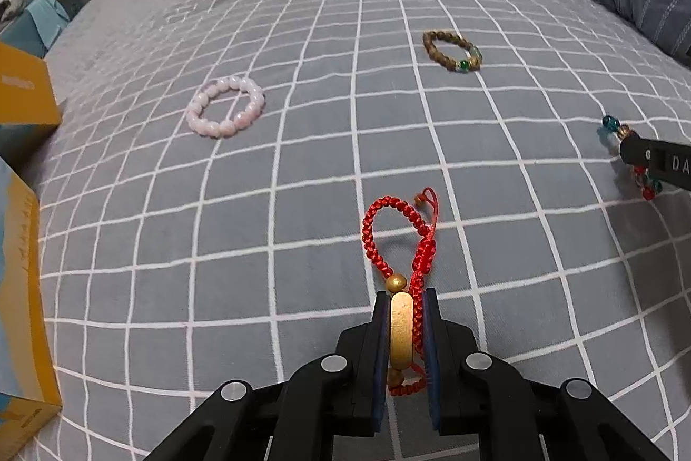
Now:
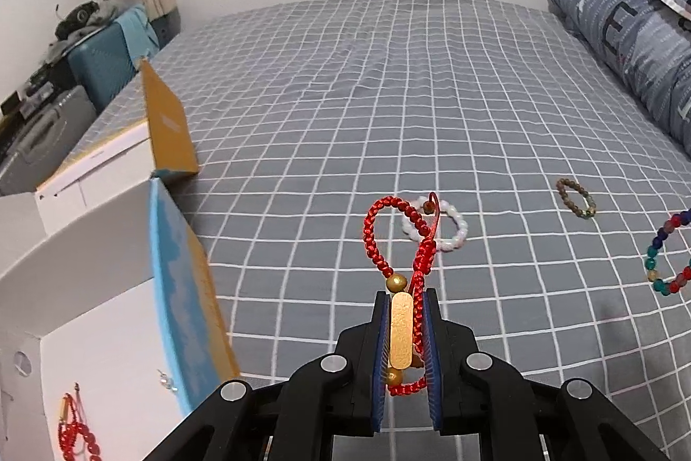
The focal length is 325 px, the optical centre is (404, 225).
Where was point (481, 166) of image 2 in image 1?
[318, 35]
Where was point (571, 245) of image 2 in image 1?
[427, 104]
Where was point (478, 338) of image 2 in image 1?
[232, 253]
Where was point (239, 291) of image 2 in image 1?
[49, 229]
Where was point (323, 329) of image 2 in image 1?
[88, 257]
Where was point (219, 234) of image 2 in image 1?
[52, 177]
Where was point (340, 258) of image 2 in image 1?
[121, 171]
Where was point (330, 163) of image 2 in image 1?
[156, 75]
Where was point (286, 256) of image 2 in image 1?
[85, 182]
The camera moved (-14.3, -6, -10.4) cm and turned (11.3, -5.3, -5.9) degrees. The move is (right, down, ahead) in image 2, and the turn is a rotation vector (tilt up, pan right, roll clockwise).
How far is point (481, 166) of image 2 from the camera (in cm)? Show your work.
In image 1: (318, 35)
Lens distortion: too large to triangulate
Depth by eye ~ 41.8 cm
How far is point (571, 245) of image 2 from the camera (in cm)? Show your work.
In image 1: (427, 104)
Lens distortion: too large to triangulate
Depth by eye ~ 32.7 cm
